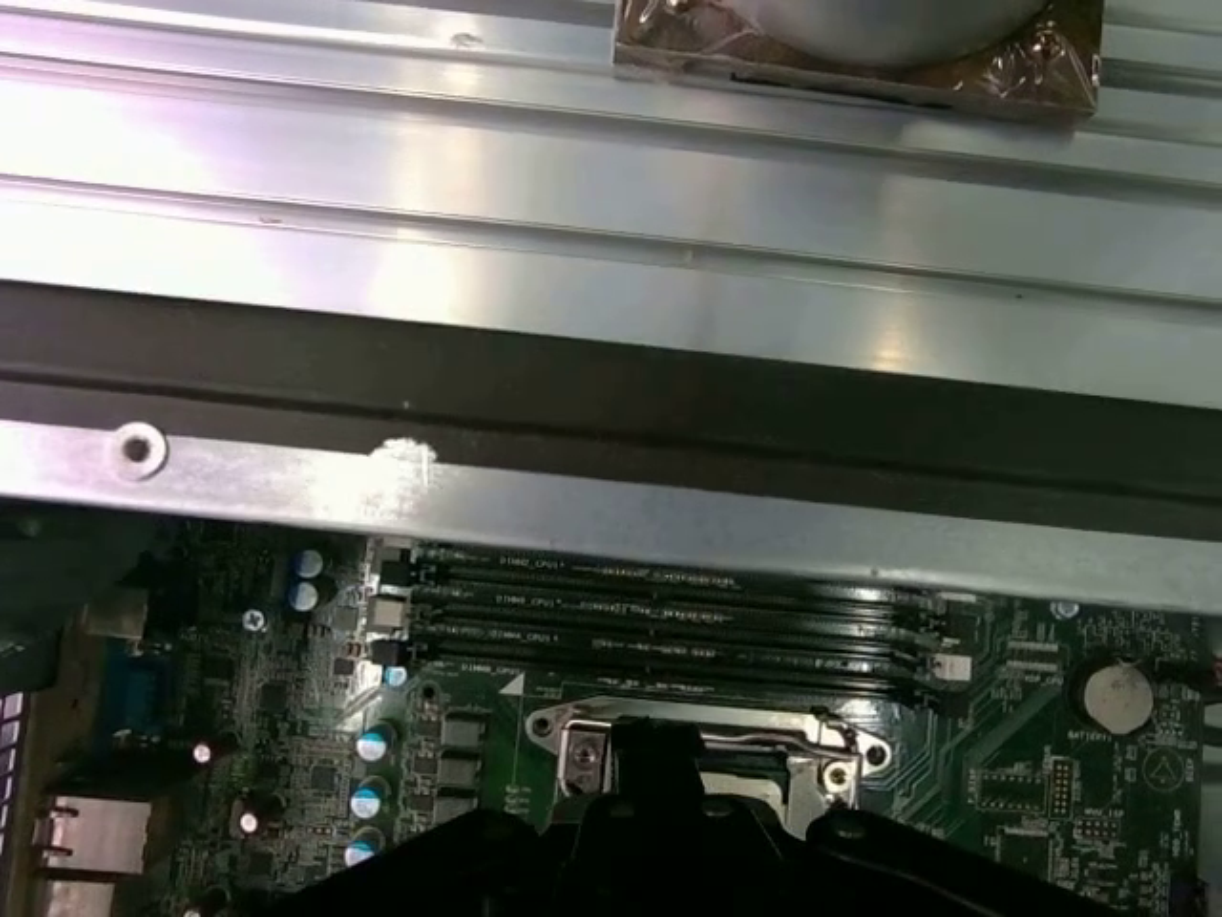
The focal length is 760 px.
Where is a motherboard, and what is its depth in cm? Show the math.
Location: (354, 692)
Endpoints: (98, 720), (1201, 720)
Apparent size = 1201 - 98 = 1103 px
Physical size ≈ 31.0 cm
Depth = focal length * physical size / apparent size = 760 * 31.0 / 1103 = 21.4 cm
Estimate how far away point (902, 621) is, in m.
0.214
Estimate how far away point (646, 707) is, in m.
0.212
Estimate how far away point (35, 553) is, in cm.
13.3
